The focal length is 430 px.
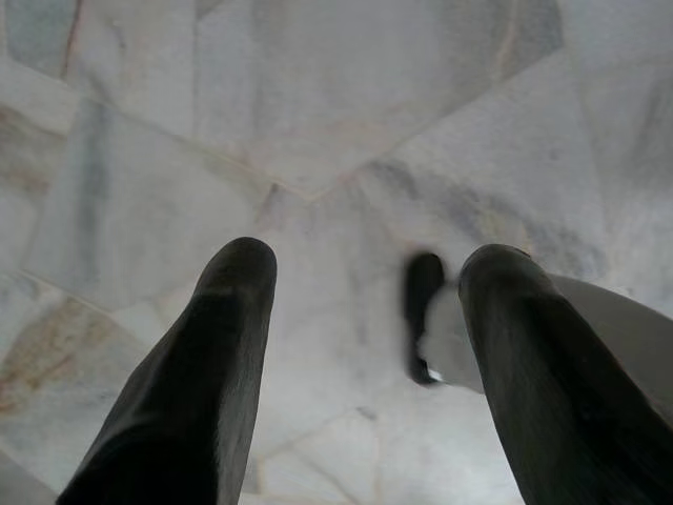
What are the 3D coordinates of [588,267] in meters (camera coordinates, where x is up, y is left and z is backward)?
(-0.022, -0.374, -0.639)

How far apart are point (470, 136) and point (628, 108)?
228 mm

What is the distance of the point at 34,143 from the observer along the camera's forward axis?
696 mm

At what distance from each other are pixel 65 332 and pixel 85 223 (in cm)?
18.9

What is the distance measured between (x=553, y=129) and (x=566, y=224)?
14.1 centimetres

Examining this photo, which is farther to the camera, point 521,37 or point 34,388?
point 34,388

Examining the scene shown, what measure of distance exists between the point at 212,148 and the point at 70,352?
421 mm

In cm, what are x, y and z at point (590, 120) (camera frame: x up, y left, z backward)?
(19.3, -36.7, -62.2)

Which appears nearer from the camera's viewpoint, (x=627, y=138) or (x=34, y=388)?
(x=627, y=138)

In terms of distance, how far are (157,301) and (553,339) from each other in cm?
71.4

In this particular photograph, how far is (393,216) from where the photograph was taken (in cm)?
65.5

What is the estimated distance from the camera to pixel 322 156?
657mm

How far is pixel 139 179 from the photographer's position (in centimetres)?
68.4

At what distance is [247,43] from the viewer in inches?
25.77

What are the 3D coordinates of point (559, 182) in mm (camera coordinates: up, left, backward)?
(104, -327, -632)

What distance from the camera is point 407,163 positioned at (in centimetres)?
64.7

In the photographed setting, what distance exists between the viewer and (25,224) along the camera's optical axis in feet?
2.32

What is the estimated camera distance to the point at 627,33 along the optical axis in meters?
0.61

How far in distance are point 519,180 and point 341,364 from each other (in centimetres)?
39.1

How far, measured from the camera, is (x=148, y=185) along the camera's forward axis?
0.68 metres
